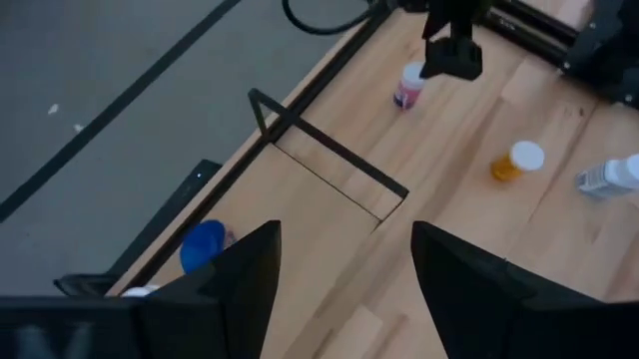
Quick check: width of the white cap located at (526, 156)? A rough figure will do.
about 0.05m
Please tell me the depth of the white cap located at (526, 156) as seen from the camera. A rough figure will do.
about 0.45m
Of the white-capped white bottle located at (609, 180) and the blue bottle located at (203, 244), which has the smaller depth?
the blue bottle
